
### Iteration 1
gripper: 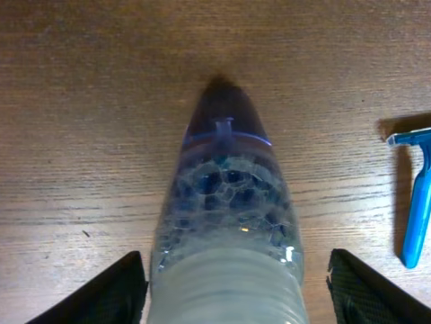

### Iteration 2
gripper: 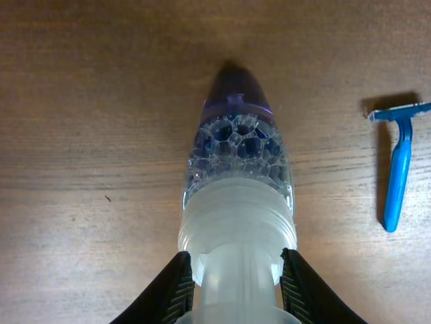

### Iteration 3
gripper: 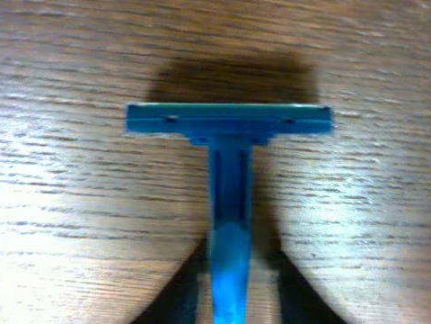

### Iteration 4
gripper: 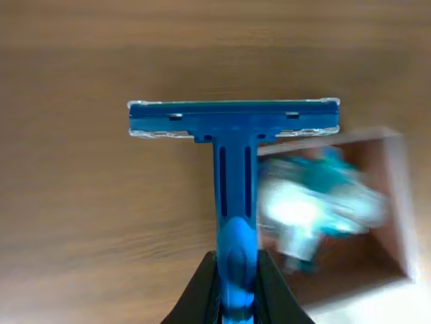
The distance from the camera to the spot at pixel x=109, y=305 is 15.0 in.
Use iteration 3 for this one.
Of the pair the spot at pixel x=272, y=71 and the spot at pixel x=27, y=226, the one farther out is the spot at pixel x=27, y=226.
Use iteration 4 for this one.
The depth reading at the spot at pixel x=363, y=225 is 15.9 in.
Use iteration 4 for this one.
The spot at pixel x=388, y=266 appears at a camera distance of 14.2 in.
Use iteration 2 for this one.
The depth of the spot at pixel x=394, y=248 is 10.3 in.
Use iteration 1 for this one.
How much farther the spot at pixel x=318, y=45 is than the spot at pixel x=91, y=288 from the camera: 3.3 in.
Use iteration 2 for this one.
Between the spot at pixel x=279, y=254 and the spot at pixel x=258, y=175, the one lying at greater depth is the spot at pixel x=258, y=175.
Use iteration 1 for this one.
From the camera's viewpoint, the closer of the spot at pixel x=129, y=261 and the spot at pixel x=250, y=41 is the spot at pixel x=129, y=261.
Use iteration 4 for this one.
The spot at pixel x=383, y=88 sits 16.8 in from the camera.
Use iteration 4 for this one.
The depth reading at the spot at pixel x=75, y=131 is 14.8 in.
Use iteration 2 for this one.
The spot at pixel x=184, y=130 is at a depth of 8.4 in.
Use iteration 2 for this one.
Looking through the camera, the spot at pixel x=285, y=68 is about 7.6 in away.
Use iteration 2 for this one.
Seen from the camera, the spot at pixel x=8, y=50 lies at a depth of 7.7 in.
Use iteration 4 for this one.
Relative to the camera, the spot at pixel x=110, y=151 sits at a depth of 15.0 in.
